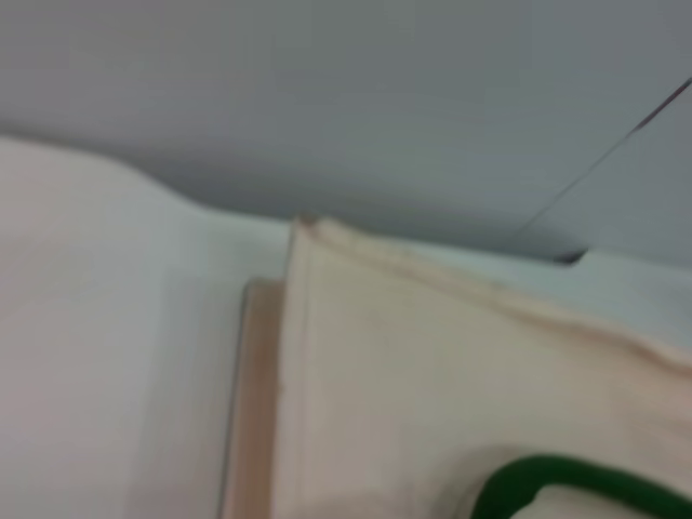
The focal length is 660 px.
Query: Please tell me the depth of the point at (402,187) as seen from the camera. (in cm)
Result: 40.9
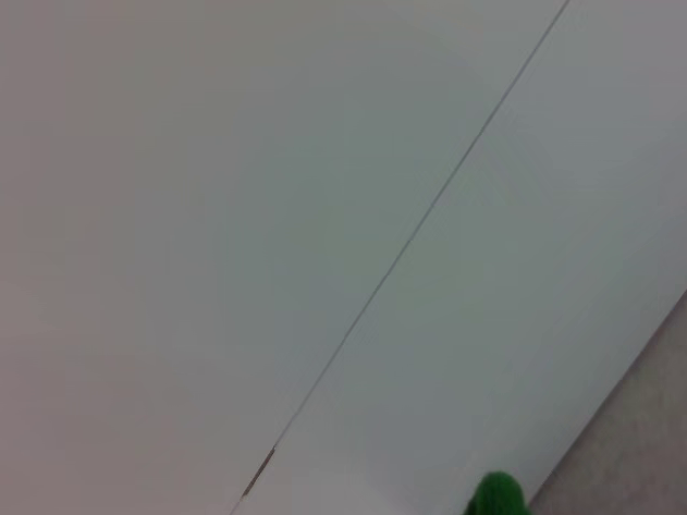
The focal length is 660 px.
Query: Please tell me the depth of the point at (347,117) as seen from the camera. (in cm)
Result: 37.4
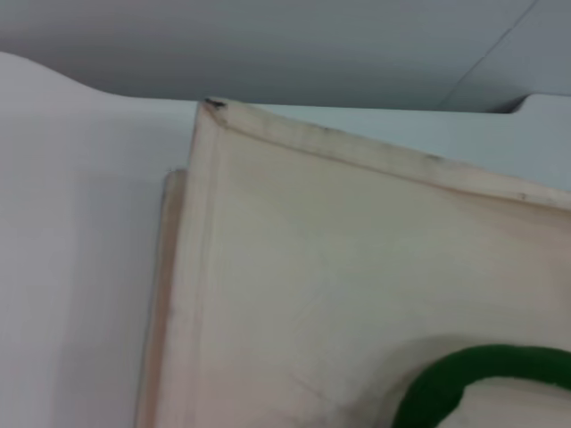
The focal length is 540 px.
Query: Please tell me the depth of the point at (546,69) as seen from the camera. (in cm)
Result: 40.5
